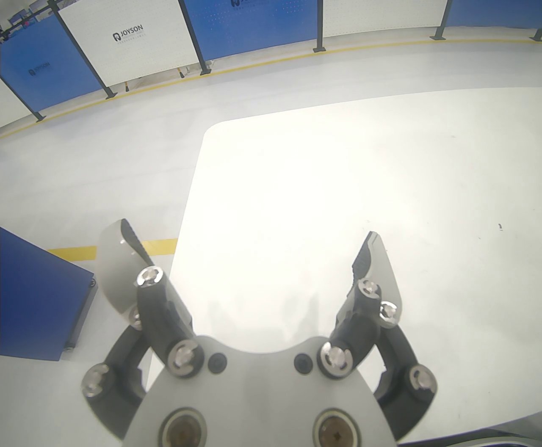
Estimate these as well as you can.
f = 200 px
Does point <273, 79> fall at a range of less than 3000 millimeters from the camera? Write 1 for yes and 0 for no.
1

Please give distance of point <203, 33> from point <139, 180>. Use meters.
2.212 meters

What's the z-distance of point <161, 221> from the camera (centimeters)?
134.6 centimeters

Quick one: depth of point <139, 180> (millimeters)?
1644 millimeters

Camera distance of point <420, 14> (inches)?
81.3 inches

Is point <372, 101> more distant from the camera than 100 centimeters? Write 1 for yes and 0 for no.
0

